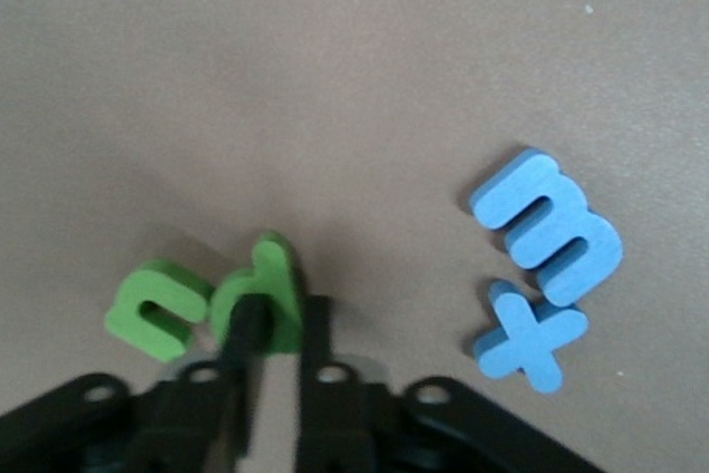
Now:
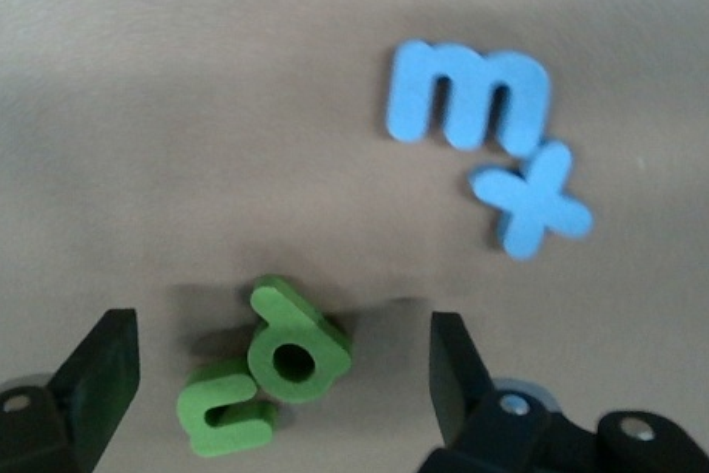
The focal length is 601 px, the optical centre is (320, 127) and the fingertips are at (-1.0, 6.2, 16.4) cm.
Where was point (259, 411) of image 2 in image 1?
[183, 334]
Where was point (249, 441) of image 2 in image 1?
[155, 349]
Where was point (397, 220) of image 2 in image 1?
[414, 271]
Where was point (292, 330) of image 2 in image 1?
[272, 293]
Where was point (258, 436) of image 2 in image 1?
[165, 352]
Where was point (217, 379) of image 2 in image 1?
[179, 285]
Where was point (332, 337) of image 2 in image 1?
[296, 323]
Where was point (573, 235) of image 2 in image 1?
[536, 388]
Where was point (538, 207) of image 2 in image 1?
[529, 349]
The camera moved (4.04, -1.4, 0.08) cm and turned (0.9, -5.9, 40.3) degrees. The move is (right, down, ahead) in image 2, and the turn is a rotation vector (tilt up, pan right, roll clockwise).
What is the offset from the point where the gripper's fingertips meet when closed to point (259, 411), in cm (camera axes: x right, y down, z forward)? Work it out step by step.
In image 1: (183, 334)
Lens distortion: small
Without the rotation = (183, 334) rotated by (-0.9, 5.9, -40.3) degrees = (410, 362)
Disparity in x = 410 - 259 = 151 px
Pixels from centre = 410 - 320 = 90 px
Depth = (focal length · move right - pixels from centre · move ahead) / disparity = (601 · 4.04 - 90 · 0.08) / 151 = (2428.04 - 7.2) / 151 = 2420.84 / 151 = 16.0 cm
Right of the camera = (x - centre x) · depth / focal length = (259 - 320) · 16.0 / 601 = -1.6 cm
Down from the camera = (y - centre y) · depth / focal length = (411 - 127) · 16.0 / 601 = 7.6 cm
Offset = (right, down, depth) - fingertips = (-1.6, 7.6, 16.0) - (-1.0, 6.2, 16.4) = (-0.6, 1.4, -0.4) cm
Between the fingers? maybe
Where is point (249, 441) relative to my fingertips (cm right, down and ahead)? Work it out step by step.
In image 1: (155, 349)
Lens distortion: small
Without the rotation = (155, 349) rotated by (-0.9, 5.9, -40.3) degrees = (398, 390)
Disparity in x = 398 - 249 = 149 px
Pixels from centre = 398 - 320 = 78 px
Depth = (focal length · move right - pixels from centre · move ahead) / disparity = (601 · 4.04 - 78 · 0.08) / 149 = (2428.04 - 6.24) / 149 = 2421.8 / 149 = 16.3 cm
Right of the camera = (x - centre x) · depth / focal length = (249 - 320) · 16.3 / 601 = -1.9 cm
Down from the camera = (y - centre y) · depth / focal length = (441 - 127) · 16.3 / 601 = 8.5 cm
Offset = (right, down, depth) - fingertips = (-1.9, 8.5, 16.3) - (-1.0, 6.2, 16.4) = (-0.9, 2.3, -0.1) cm
Between the fingers? no
